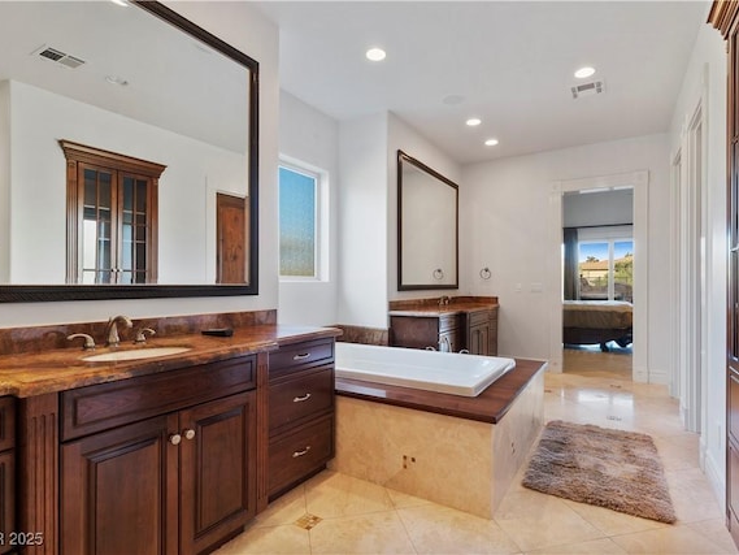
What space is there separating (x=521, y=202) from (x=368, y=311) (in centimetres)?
268

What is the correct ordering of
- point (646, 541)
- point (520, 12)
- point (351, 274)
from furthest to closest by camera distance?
point (351, 274)
point (520, 12)
point (646, 541)

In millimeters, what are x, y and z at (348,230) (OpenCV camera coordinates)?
(-202, -472, 4047)

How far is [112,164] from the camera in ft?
6.13

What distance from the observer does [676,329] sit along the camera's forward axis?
12.6 feet

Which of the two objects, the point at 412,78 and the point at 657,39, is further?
the point at 412,78

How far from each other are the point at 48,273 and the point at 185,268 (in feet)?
1.95

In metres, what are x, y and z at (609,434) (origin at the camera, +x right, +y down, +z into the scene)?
(1.74, 1.13, 2.83)

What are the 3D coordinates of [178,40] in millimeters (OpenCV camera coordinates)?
(-981, -1220, 2113)

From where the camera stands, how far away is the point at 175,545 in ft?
4.87

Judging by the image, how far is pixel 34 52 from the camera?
1646 mm

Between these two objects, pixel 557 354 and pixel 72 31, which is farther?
pixel 557 354

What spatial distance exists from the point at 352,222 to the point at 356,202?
21cm

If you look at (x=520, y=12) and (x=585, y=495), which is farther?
(x=520, y=12)

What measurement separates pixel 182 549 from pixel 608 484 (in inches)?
82.3

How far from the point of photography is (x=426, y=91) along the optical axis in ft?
11.3

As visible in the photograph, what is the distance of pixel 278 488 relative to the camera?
2.00 m

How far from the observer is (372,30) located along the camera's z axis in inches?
103

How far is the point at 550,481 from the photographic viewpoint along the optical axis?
2181mm

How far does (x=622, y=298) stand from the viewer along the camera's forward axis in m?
8.19

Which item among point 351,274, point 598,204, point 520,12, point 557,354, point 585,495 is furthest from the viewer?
point 598,204

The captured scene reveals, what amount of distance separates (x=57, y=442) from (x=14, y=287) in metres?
0.70

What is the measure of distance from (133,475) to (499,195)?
4997 mm
